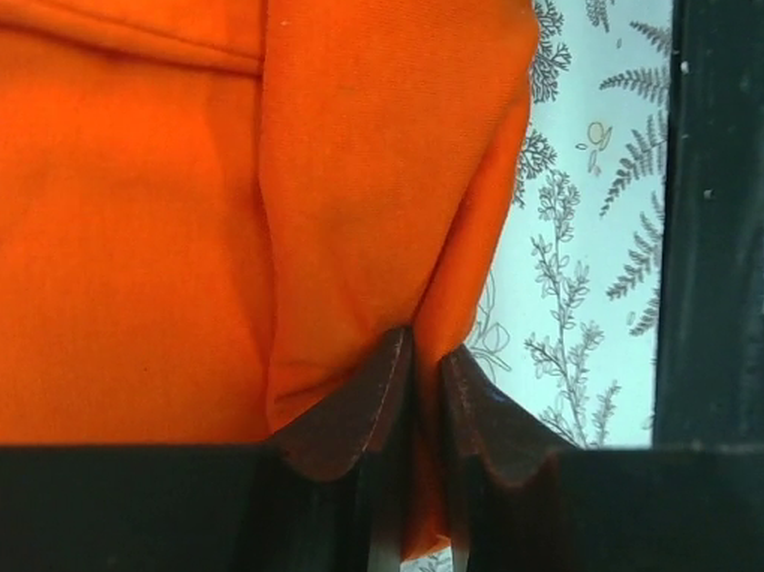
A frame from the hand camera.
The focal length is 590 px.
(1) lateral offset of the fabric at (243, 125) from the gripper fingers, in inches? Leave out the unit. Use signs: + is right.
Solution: -1.6
